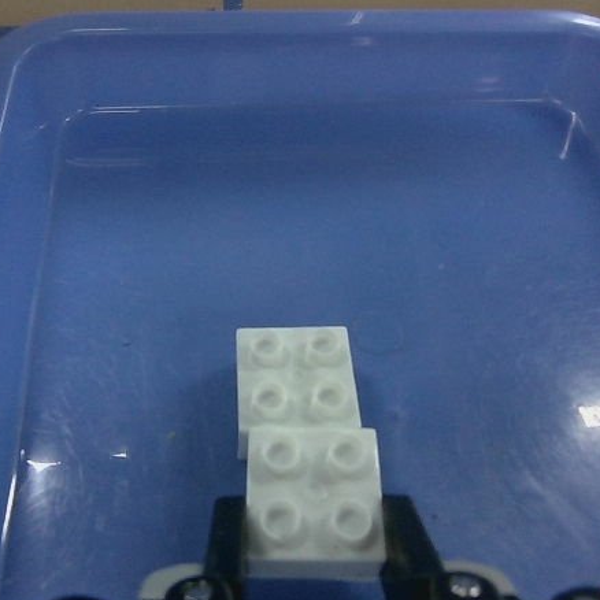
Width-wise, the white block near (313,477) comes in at 3 cm.
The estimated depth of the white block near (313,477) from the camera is 15 cm.
